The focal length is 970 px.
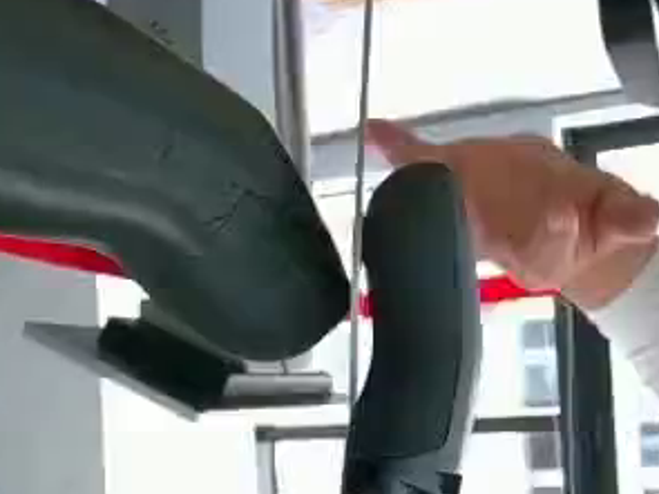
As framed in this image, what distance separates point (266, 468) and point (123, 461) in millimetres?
1002

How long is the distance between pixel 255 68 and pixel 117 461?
2.039 m

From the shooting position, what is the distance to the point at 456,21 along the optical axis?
2.916 meters

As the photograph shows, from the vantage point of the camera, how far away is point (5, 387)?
3514 mm

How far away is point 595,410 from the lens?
11.389 feet

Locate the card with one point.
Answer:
[367,70]

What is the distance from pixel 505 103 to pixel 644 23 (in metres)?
2.681

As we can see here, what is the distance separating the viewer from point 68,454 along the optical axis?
332.7 centimetres

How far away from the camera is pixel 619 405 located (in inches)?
136.89

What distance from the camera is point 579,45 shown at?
3.153m

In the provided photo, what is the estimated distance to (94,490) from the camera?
324.6 centimetres

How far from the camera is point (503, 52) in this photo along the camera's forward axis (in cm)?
317.8

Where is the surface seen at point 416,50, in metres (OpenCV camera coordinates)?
(0.275, -0.605, 3.109)

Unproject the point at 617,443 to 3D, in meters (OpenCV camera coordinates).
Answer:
(1.055, 0.719, 3.440)
